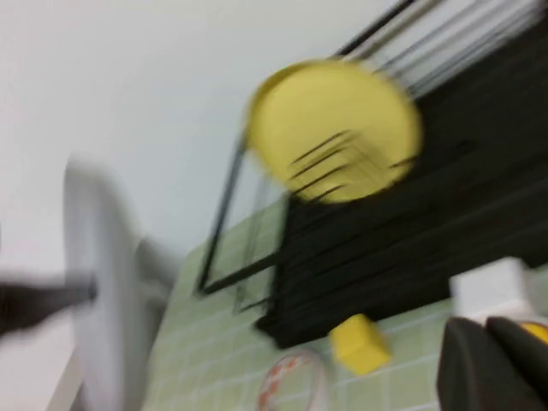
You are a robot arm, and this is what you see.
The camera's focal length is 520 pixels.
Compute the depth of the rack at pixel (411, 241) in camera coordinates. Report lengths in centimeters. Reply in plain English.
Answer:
The camera is separated from the rack at pixel (411, 241) by 50.4cm.
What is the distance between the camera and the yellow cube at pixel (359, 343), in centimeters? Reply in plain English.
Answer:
From the lens, the yellow cube at pixel (359, 343) is about 47.6cm away.
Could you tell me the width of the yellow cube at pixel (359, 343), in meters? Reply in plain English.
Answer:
Edge to edge, the yellow cube at pixel (359, 343) spans 0.049m.
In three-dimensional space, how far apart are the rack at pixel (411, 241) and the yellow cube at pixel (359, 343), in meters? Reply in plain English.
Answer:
The real-world distance between the rack at pixel (411, 241) and the yellow cube at pixel (359, 343) is approximately 0.112m.
